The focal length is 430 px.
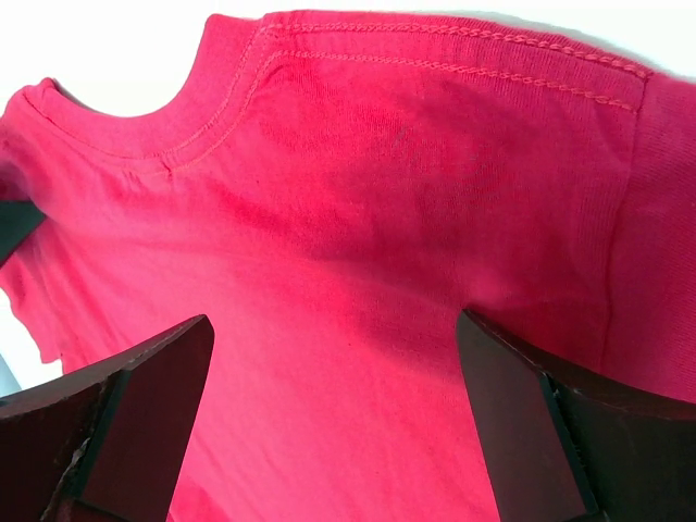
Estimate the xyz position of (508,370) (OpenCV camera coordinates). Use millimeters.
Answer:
(38, 26, 104)

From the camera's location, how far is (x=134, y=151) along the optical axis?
0.655 feet

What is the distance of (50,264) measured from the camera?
31.5 centimetres

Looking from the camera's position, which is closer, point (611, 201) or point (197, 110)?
point (611, 201)

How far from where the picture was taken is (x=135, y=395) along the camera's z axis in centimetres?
9.5

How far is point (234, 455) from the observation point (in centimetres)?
25.3

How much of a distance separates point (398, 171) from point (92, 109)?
6.59 inches

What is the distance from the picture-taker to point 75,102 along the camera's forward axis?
0.211 metres

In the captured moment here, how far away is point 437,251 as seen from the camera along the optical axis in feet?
0.439

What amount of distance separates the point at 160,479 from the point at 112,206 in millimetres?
162

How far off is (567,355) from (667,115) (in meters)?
0.070

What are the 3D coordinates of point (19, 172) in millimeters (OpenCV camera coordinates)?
(-211, -58, 271)

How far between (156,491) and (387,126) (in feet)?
0.371

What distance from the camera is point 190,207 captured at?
0.619ft

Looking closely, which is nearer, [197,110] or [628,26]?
[628,26]

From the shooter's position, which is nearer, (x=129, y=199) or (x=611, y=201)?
(x=611, y=201)

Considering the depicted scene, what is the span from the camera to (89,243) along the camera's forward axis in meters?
0.258

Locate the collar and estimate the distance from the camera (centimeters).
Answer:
(131, 136), 19.6 centimeters
